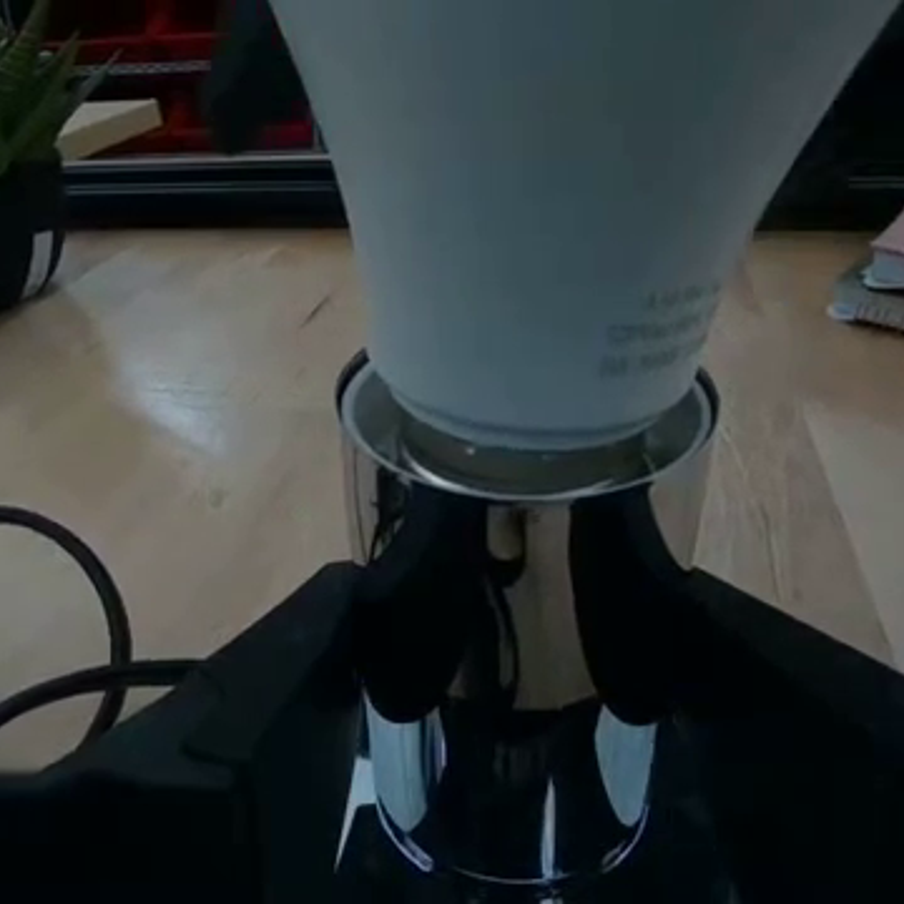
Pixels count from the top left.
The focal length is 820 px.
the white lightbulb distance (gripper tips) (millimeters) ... 66
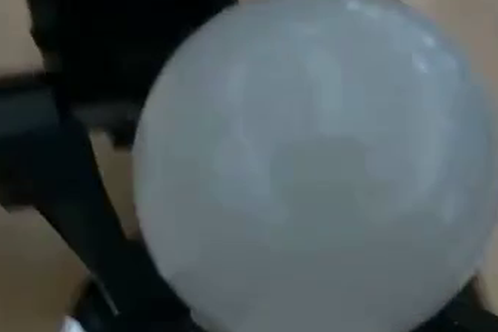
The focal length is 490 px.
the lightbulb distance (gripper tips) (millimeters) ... 48
